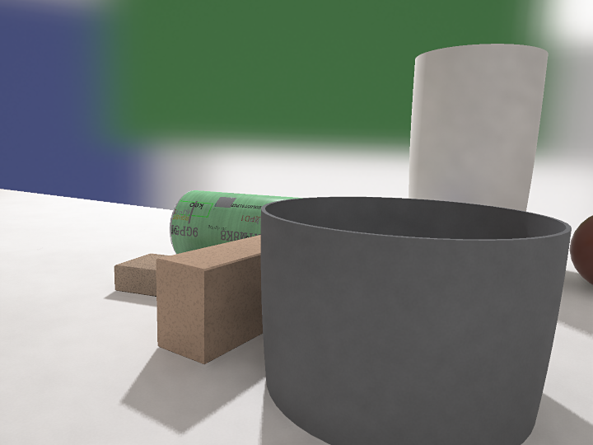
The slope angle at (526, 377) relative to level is 86°.
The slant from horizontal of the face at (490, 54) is 90°.
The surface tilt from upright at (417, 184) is 3°.
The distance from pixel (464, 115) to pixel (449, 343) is 0.293 meters.
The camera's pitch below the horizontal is 9°.
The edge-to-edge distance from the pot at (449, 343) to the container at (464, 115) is 0.159 meters.
